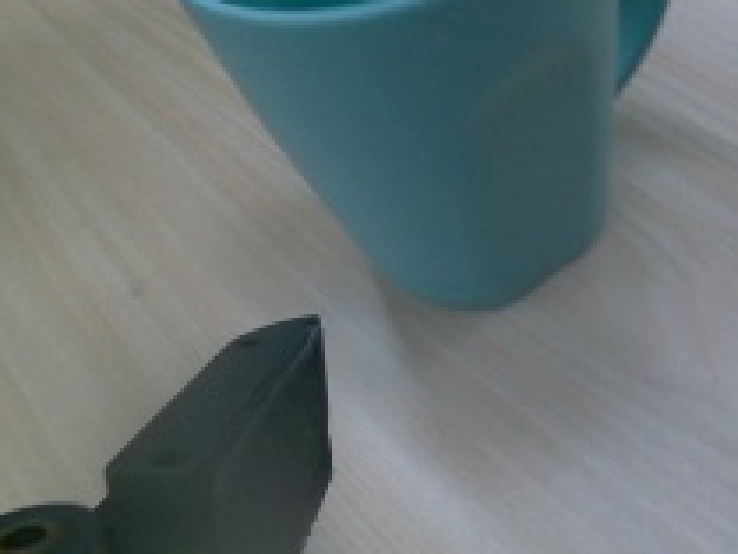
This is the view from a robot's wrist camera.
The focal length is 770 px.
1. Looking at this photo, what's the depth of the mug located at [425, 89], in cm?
13 cm
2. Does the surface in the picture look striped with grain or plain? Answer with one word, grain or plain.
Grain
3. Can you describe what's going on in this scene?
A teal mug stands on a pale surface with a wood-like grain, with its top cut off by the edge of the picture. A dark, pointed gripper finger reaches in from the lower left.
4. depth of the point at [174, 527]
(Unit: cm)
7 cm
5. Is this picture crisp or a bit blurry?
It is a bit blurry, with soft edges and little fine detail.
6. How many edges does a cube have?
Twelve edges
